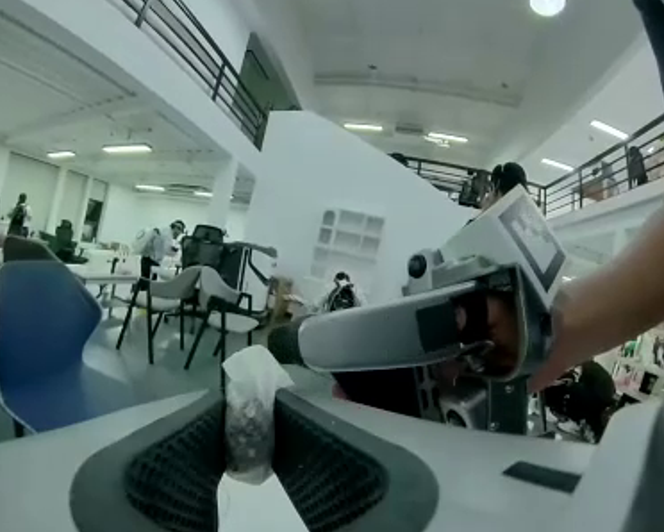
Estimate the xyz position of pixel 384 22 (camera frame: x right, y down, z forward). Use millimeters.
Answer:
(1868, -6432, 5959)

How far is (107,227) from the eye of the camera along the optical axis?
21.364ft

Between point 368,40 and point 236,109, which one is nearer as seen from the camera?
point 236,109

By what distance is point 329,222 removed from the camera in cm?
592.7

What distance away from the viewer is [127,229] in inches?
275.20

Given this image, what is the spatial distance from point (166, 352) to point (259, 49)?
824.0 centimetres

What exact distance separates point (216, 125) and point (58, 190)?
5975mm

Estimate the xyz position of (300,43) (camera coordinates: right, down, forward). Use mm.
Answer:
(-510, -6529, 6591)

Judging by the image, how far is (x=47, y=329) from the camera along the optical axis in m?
0.704

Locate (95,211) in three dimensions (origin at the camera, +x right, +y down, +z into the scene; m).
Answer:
(-7.253, -1.728, 6.161)

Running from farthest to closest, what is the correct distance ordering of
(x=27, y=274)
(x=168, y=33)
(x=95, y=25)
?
(x=168, y=33) > (x=95, y=25) > (x=27, y=274)

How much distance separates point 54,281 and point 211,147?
188.26 inches

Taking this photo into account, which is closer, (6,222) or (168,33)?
(168,33)

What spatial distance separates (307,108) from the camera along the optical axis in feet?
28.498

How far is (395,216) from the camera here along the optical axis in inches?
232.83

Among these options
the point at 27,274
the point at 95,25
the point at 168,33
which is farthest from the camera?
the point at 168,33

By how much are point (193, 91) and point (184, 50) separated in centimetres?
90.1

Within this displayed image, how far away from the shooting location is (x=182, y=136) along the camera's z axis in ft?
15.536

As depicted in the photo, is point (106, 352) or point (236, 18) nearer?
point (106, 352)

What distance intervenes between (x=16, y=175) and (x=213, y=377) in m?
8.597

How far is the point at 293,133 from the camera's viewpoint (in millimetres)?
5999

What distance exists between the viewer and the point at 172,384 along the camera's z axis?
2188 mm

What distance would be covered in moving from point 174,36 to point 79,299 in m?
4.627
